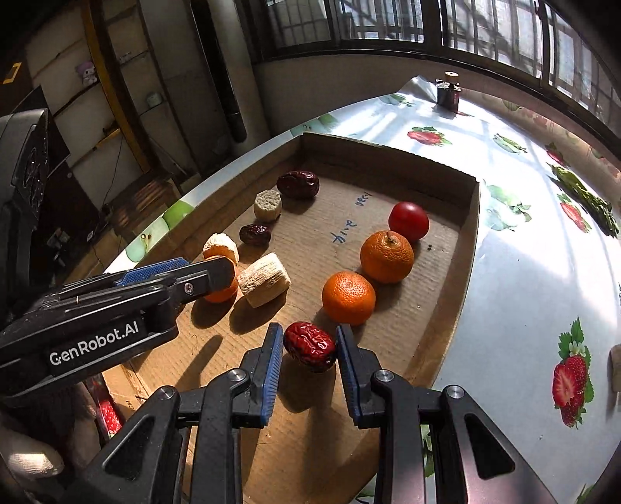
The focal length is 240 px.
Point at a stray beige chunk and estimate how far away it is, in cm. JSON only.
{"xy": [264, 278], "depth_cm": 14.2}
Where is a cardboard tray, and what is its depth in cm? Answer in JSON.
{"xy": [311, 455], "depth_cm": 10.0}
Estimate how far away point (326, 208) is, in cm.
20.9
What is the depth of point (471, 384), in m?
0.107
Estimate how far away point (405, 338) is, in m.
0.133
